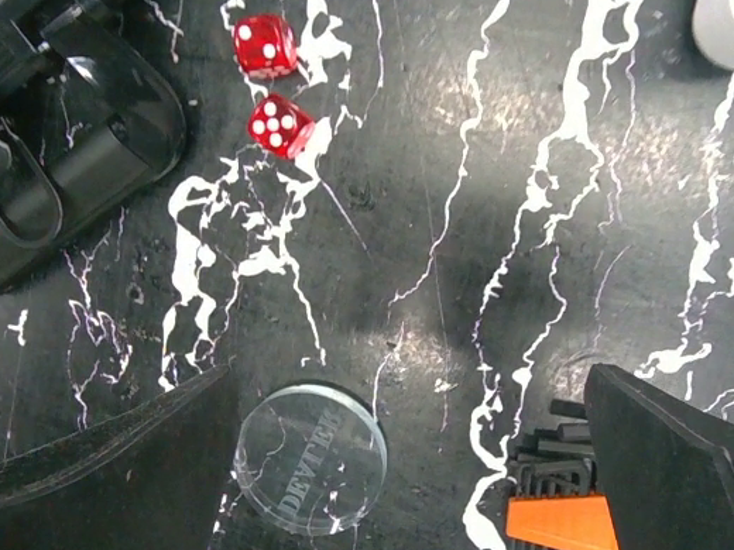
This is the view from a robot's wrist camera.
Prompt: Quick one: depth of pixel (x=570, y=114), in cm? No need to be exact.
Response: Depth: 22 cm.

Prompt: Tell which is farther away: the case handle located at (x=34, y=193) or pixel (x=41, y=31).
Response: The case handle located at (x=34, y=193) sits farther back.

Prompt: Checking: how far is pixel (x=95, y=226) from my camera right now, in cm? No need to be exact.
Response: Roughly 26 cm.

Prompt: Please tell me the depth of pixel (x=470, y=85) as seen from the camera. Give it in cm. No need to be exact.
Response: Maybe 22 cm.

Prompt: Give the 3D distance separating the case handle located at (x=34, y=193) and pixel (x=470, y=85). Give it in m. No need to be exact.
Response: Somewhere around 0.17 m.

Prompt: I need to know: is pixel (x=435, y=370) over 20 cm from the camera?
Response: Yes.

